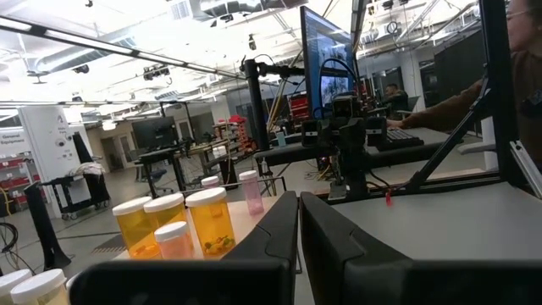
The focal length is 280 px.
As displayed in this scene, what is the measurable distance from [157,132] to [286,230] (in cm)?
447.5

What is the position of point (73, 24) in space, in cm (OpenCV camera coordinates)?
(-234.9, -153.6, 318.2)

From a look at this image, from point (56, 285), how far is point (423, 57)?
16.435ft

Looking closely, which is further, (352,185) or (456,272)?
(352,185)

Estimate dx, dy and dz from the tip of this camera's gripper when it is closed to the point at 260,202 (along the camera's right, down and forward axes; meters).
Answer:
(-0.029, 0.047, 0.280)

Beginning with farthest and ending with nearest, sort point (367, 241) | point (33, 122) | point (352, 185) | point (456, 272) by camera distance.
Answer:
point (33, 122)
point (352, 185)
point (367, 241)
point (456, 272)

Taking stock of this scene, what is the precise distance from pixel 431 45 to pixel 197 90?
3.942m

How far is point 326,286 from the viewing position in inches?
2.73

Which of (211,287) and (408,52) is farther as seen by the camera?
(408,52)

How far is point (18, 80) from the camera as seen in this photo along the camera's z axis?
154.47 inches

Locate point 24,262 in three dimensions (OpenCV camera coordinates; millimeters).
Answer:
(-2438, 1051, 2666)

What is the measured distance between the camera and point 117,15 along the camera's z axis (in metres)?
3.462

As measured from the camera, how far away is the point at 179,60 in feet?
14.676

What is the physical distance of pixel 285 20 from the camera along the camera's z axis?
14.646 feet

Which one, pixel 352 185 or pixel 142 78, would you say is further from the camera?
pixel 142 78

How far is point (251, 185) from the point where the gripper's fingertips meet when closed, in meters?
0.302

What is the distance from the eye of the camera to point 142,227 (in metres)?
0.317

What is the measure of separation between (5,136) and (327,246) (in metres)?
5.399

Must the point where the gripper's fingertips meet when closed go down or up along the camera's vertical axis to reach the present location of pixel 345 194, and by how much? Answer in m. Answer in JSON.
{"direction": "down", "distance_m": 0.080}

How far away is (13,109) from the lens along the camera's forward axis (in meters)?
3.939

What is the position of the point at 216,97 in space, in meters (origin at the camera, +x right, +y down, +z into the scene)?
(-1.031, -1.033, 4.957)

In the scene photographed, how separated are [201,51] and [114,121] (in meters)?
2.005

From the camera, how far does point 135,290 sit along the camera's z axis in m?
0.036

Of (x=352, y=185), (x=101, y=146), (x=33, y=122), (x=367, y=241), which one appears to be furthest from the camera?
(x=101, y=146)

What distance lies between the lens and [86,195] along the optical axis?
14.976ft

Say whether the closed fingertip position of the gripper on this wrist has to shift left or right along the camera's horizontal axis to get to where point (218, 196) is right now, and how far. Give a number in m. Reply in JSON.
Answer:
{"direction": "left", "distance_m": 0.072}

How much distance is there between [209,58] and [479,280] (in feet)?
16.603
